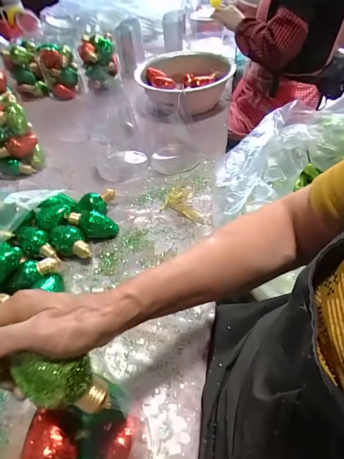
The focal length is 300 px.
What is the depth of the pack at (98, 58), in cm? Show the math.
Opposite edges: (88, 34), (104, 87)
True size ≈ 17.9 cm
Size in the image = √((104 - 88)² + (87 - 34)²) = 55 px
Depth = focal length × true size / size in the image = 300 × 17.9 / 55 = 97.6 cm
